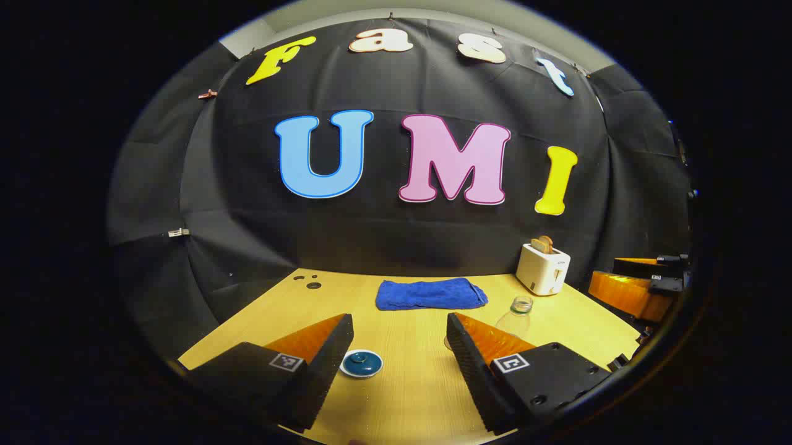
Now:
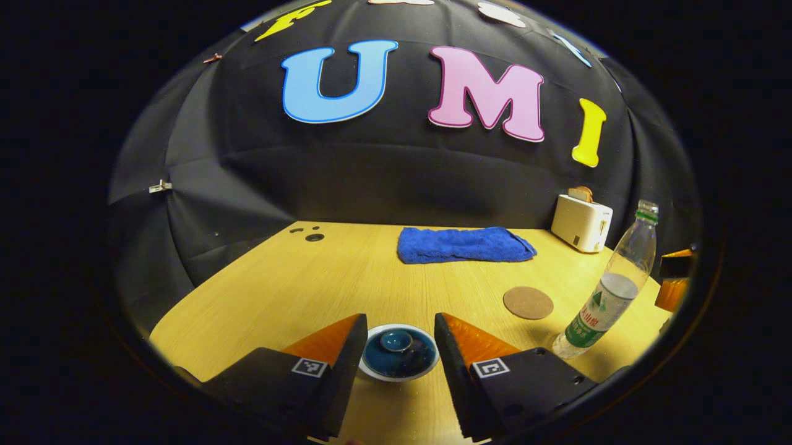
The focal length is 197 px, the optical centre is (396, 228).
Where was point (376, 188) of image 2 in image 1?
[360, 248]
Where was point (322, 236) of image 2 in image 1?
[319, 284]
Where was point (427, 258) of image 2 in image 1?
[396, 307]
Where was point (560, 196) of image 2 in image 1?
[524, 246]
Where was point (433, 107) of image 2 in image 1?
[402, 185]
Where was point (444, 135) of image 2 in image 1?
[413, 208]
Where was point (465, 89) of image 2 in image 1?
[431, 163]
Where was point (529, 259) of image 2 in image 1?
[480, 306]
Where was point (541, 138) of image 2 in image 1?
[501, 200]
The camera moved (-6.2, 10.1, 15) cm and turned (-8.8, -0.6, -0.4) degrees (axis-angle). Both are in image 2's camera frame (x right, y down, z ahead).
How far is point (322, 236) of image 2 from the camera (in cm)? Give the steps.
Same point in image 1: (319, 284)
Lens distortion: too large to triangulate
Depth by eye ≈ 54.3 cm
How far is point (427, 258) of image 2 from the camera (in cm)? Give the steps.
Same point in image 1: (396, 307)
Lens distortion: too large to triangulate
Depth by eye ≈ 41.3 cm
